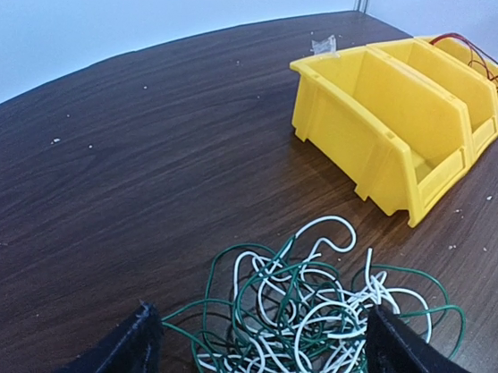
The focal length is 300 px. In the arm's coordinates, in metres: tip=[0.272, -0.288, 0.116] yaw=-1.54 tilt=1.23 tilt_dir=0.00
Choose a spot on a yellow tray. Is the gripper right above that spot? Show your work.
Yellow tray: at (405, 117)
Spot straight below the gripper: (252, 364)
Error right in the picture: about 0.163 m
Error up in the picture: about 0.228 m
Picture right, in the arm's axes = (cos(yaw), sin(yaw)) = (cos(-1.54), sin(-1.54)) = (0.031, -1.000)
Picture up, in the arm's axes = (-sin(yaw), cos(yaw)) = (1.000, 0.031)
Move = error right * picture right + error up * picture up = 0.163 * (0.031, -1.000) + 0.228 * (1.000, 0.031) = (0.233, -0.156) m
Target = tip + move = (0.272, -0.288) + (0.233, -0.156) = (0.505, -0.444) m
Length of the move = sqrt(0.233^2 + (-0.156)^2) = 0.280 m
Lined up (within 0.02 m)? 0.280 >= 0.02, so no
